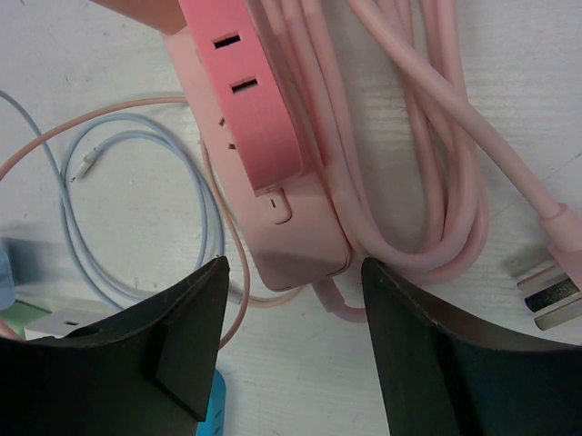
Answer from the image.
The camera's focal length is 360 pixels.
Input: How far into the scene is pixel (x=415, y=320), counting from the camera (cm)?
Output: The camera is separated from pixel (x=415, y=320) by 8.3 cm.
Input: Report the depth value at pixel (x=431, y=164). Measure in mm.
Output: The distance between the lens and pixel (x=431, y=164) is 156 mm.
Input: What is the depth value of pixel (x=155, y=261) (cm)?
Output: Pixel (x=155, y=261) sits 22.1 cm from the camera.
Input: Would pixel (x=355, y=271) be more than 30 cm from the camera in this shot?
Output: no
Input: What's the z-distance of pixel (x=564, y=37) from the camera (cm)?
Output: The estimated depth of pixel (x=564, y=37) from the camera is 13.7 cm.
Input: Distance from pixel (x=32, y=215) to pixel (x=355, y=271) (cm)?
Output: Pixel (x=355, y=271) and pixel (x=32, y=215) are 22.8 cm apart.
